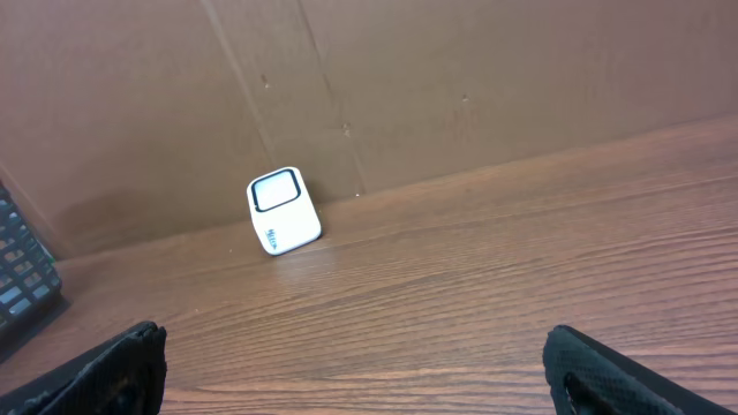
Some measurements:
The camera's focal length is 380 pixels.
Query: Give the 3D distance separating the point at 24,134 and the point at 262,137.
Result: 20.0 inches
Query: Give the 3D distance separating the point at 336,334 and the point at 672,38.
Result: 22.0 inches
Query: Give the 3D distance separating the point at 642,284 and the point at 642,146.
Result: 11.1 inches
